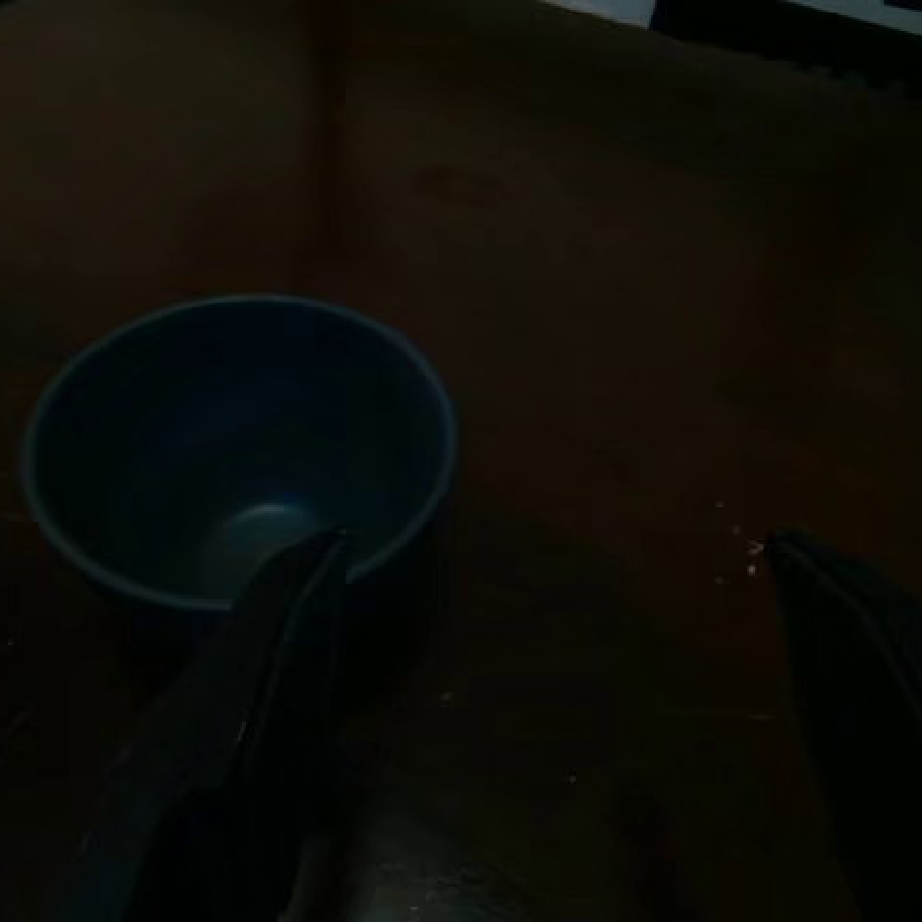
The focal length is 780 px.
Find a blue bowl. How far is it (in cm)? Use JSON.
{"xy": [227, 427], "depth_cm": 22.1}
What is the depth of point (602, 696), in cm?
21.1
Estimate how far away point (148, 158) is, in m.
0.394
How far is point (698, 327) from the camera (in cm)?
33.7
